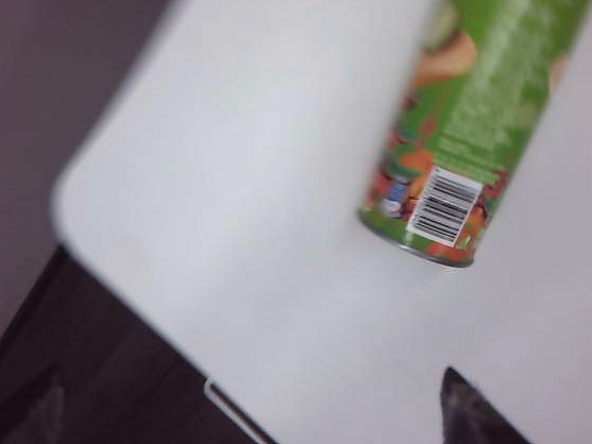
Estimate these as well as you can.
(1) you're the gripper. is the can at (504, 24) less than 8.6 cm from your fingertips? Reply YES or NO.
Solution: NO
